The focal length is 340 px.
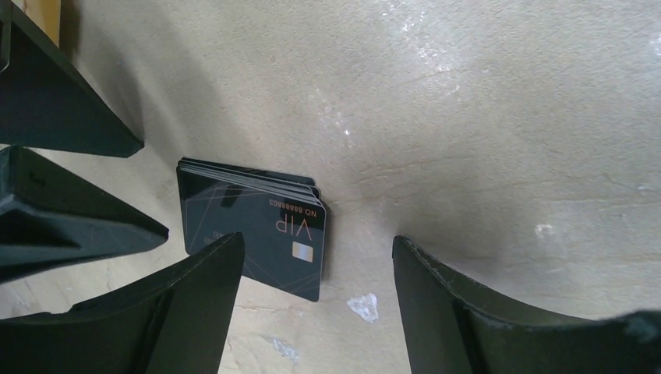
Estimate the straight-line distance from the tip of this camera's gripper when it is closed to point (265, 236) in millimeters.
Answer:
34

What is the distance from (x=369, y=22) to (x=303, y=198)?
3.07 inches

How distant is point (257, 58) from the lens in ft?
0.499

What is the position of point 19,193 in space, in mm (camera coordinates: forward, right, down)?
(92, -88, 1)

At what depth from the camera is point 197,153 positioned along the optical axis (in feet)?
0.606

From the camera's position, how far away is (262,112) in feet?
0.525

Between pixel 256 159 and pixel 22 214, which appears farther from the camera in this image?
pixel 256 159

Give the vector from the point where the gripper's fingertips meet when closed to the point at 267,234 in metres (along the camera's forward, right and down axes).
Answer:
(0.020, -0.026, -0.002)

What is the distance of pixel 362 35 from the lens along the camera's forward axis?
0.131 m

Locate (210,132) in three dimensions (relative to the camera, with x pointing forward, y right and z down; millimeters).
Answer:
(177, -66, -31)

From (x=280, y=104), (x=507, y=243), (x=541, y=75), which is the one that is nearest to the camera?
(x=541, y=75)

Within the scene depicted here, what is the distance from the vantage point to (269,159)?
0.166m

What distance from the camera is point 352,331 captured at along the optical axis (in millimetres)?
180

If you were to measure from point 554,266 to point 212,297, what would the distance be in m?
0.127

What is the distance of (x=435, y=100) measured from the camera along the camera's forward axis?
128mm

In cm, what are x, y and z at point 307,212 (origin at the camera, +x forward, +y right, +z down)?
(15.4, -1.3, 1.0)

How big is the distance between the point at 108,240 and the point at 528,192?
0.169m

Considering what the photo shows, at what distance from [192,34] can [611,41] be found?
0.555 feet

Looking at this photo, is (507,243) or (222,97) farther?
(222,97)

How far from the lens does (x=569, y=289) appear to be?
129 millimetres

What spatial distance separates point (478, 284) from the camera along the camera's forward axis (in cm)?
9.2

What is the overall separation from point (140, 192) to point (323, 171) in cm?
13.4

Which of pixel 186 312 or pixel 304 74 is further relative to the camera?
pixel 304 74

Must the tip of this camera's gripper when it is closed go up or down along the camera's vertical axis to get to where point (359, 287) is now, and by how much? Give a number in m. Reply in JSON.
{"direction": "down", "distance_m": 0.025}

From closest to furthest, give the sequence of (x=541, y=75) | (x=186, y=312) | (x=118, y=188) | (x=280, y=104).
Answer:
(x=186, y=312) < (x=541, y=75) < (x=280, y=104) < (x=118, y=188)

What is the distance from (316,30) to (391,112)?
1.80 inches

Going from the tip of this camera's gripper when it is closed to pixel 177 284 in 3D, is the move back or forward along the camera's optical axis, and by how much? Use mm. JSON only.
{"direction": "back", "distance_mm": 60}
